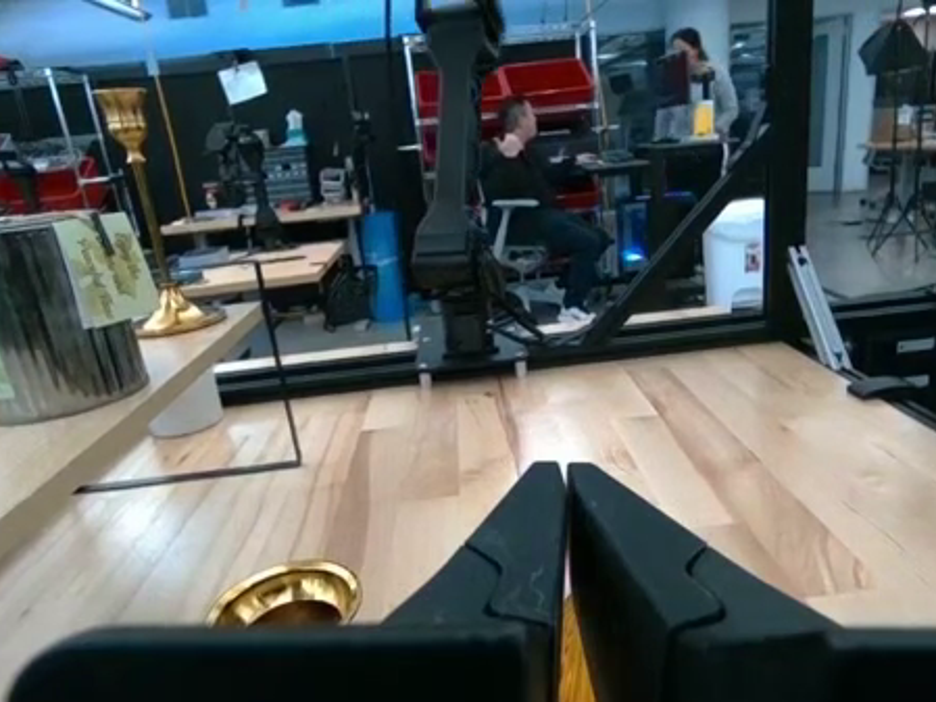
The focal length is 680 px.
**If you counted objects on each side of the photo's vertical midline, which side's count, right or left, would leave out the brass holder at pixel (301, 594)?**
right

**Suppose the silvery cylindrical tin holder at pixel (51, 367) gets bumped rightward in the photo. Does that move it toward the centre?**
yes

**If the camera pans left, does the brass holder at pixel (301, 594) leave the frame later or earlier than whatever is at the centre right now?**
later

